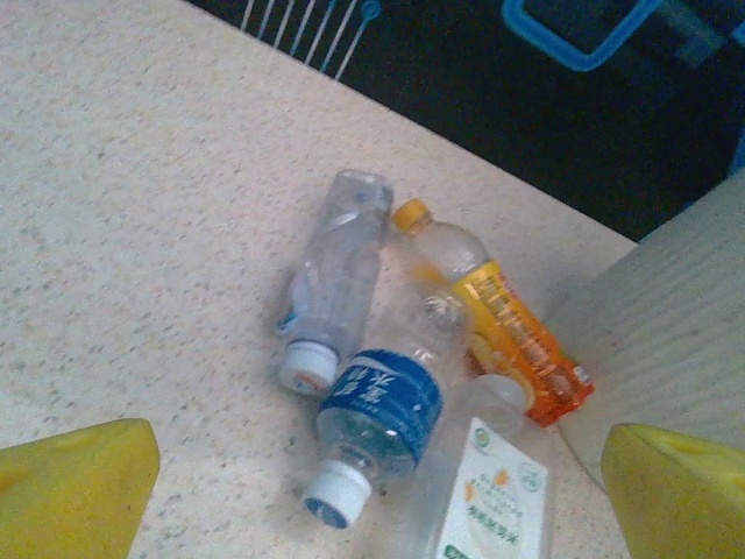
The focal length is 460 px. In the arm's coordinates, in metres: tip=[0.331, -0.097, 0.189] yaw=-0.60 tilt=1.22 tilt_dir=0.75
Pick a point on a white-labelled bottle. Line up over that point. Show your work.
White-labelled bottle: pixel (495, 495)
Going straight down, the gripper lands at: (192, 554)
Offset right in the image ~ 0.146 m
Offset up in the image ~ 0.034 m
Image right, in the arm's axes = (cos(yaw), sin(yaw)) = (cos(-0.60), sin(-0.60)) = (0.825, -0.565)
Image up, in the arm's axes = (-sin(yaw), cos(yaw)) = (0.565, 0.825)
Move = offset right * image right + offset up * image up = 0.146 * (0.825, -0.565) + 0.034 * (0.565, 0.825) = (0.140, -0.054) m
Goal = tip + move = (0.331, -0.097) + (0.140, -0.054) = (0.471, -0.151) m
Length of the move = sqrt(0.140**2 + (-0.054)**2) = 0.150 m
Lined up before the move (within 0.02 m)? 0.150 >= 0.02, so no
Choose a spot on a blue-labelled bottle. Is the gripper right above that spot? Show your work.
Blue-labelled bottle: pixel (381, 405)
Going straight down, the gripper lands at: (192, 554)
Offset right in the image ~ 0.066 m
Offset up in the image ~ 0.066 m
Image right, in the arm's axes = (cos(yaw), sin(yaw)) = (cos(-0.60), sin(-0.60)) = (0.825, -0.565)
Image up, in the arm's axes = (-sin(yaw), cos(yaw)) = (0.565, 0.825)
Move = offset right * image right + offset up * image up = 0.066 * (0.825, -0.565) + 0.066 * (0.565, 0.825) = (0.092, 0.017) m
Goal = tip + move = (0.331, -0.097) + (0.092, 0.017) = (0.423, -0.080) m
Length of the move = sqrt(0.092**2 + 0.017**2) = 0.094 m
Lined up (within 0.02 m)? 0.094 >= 0.02, so no
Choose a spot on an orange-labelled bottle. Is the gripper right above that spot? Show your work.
Orange-labelled bottle: pixel (512, 332)
Going straight down, the gripper lands at: (192, 554)
Offset right in the image ~ 0.181 m
Offset up in the image ~ 0.150 m
Image right, in the arm's axes = (cos(yaw), sin(yaw)) = (cos(-0.60), sin(-0.60)) = (0.825, -0.565)
Image up, in the arm's axes = (-sin(yaw), cos(yaw)) = (0.565, 0.825)
Move = offset right * image right + offset up * image up = 0.181 * (0.825, -0.565) + 0.150 * (0.565, 0.825) = (0.234, 0.021) m
Goal = tip + move = (0.331, -0.097) + (0.234, 0.021) = (0.565, -0.076) m
Length of the move = sqrt(0.234**2 + 0.021**2) = 0.235 m
Lined up (within 0.02 m)? 0.235 >= 0.02, so no
